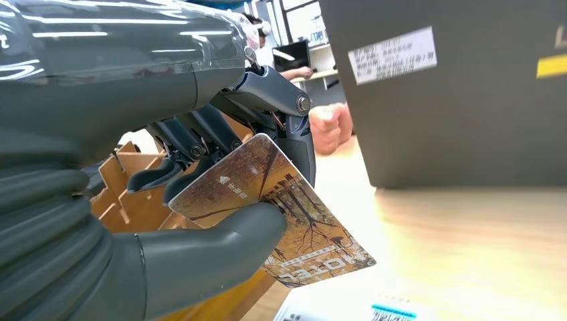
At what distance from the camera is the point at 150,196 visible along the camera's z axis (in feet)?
0.809

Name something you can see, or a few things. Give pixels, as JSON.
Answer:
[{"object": "brown printed card", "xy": [313, 230]}]
